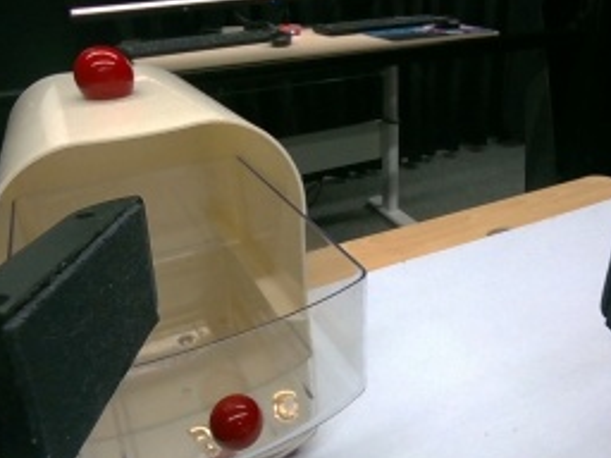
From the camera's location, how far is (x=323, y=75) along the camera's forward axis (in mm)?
1243

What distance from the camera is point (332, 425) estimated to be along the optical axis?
33.4 centimetres

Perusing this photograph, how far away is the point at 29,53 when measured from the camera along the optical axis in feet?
6.01

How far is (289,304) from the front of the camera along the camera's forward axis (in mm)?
259

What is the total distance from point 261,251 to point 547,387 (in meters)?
0.22

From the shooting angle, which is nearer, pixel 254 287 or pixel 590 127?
pixel 254 287

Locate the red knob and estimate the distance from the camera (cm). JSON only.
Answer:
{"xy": [235, 421], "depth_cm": 16.1}

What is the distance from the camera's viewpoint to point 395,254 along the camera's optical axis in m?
0.56

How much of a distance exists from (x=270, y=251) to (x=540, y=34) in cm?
133.6

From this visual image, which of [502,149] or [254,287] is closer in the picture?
[254,287]

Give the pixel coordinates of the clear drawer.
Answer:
(313, 316)

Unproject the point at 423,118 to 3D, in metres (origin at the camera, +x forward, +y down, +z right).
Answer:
(2.364, -0.509, 0.545)

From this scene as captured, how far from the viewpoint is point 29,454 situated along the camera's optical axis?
72 millimetres

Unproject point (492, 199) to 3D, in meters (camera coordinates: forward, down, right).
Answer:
(2.038, -0.120, 0.753)

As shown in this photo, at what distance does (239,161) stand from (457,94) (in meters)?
2.27

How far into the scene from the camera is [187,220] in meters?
0.36

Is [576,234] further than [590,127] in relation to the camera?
No

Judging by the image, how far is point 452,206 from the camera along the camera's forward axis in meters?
2.01

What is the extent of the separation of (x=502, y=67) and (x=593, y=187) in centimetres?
192.9
